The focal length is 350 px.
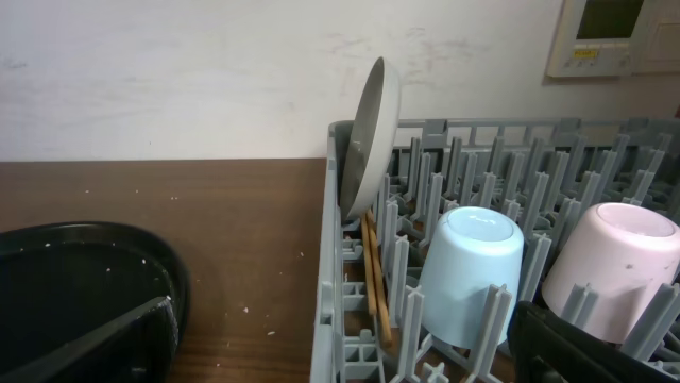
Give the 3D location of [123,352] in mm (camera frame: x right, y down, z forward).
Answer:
(-46, 35, 73)

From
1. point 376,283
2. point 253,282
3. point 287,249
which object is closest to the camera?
point 376,283

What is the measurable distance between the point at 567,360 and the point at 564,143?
0.51m

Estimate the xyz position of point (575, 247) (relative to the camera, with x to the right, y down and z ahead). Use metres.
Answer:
(0.175, 0.042, 0.250)

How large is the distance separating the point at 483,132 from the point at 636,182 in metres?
0.20

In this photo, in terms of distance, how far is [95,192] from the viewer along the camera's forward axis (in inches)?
21.02

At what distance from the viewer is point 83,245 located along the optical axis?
406 millimetres

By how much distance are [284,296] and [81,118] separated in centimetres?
53.7

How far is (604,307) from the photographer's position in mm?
244

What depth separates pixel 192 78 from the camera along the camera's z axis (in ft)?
1.87

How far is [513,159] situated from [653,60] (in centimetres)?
36.6

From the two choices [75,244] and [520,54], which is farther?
[520,54]

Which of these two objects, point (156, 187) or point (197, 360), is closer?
point (197, 360)

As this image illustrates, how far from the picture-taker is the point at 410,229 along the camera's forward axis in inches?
15.68

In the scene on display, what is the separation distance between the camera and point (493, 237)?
22.7 cm

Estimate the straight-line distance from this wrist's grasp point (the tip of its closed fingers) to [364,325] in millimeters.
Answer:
214

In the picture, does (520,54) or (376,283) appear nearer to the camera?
(376,283)

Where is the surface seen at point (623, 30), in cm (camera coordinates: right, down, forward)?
(44.0, -24.5, 52.5)

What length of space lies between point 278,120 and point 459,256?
0.45 m

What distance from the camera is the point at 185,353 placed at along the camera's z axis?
0.28 meters

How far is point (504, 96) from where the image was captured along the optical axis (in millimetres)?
574

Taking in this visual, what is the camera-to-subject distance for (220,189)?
0.53 meters

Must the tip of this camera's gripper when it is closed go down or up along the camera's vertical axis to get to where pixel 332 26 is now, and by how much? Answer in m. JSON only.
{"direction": "up", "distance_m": 0.287}

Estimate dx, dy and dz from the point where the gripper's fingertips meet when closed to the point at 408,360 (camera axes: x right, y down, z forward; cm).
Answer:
(4.8, 7.8, 13.4)

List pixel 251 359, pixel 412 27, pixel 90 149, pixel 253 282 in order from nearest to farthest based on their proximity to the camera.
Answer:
pixel 251 359 < pixel 253 282 < pixel 412 27 < pixel 90 149

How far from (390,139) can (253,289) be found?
200mm

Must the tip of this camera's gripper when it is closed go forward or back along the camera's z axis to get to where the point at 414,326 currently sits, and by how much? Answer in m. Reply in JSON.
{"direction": "forward", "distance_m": 0.118}
